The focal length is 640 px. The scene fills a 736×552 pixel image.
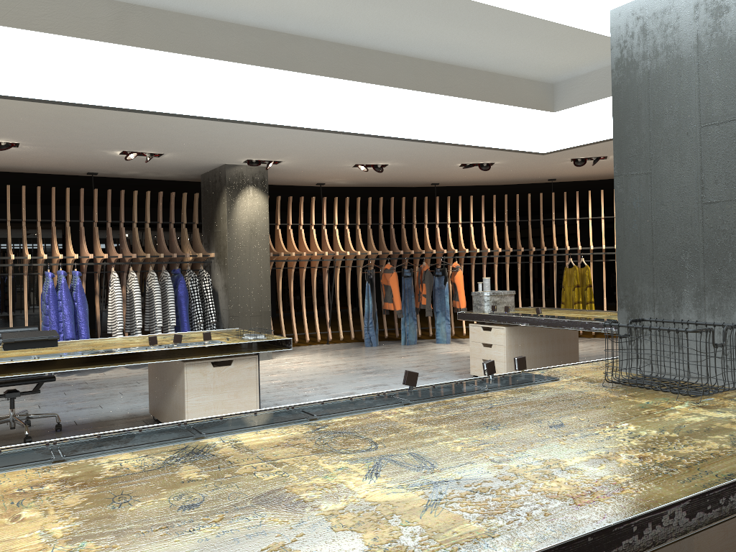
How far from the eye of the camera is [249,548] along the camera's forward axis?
1239 mm

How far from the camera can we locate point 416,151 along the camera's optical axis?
824cm

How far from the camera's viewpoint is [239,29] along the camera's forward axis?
3.83 m

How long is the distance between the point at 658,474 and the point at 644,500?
0.67 ft

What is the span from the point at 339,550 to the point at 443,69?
4011mm

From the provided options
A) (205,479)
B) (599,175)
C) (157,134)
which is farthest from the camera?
(599,175)

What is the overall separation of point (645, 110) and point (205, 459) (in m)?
2.49

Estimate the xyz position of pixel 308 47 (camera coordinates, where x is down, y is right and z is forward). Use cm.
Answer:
(-139, -38, 408)

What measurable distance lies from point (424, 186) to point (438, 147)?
3856 millimetres

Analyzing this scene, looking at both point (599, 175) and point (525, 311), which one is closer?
point (525, 311)

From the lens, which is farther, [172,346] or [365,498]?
[172,346]

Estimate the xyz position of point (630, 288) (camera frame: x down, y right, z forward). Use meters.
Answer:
(0.11, 1.28, 3.10)

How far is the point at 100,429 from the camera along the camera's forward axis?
527 centimetres

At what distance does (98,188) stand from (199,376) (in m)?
8.61

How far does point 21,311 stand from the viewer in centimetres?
1466

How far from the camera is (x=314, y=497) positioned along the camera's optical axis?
4.95 feet

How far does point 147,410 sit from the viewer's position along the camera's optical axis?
5.98 metres

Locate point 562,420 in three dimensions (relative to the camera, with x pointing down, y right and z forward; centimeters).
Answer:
(53, 67, 220)

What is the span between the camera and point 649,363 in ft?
9.90

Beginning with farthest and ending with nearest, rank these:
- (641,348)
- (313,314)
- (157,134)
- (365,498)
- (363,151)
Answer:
1. (313,314)
2. (363,151)
3. (157,134)
4. (641,348)
5. (365,498)

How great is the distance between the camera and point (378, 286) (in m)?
19.4

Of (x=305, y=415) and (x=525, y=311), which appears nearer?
(x=305, y=415)

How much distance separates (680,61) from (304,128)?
11.2 feet
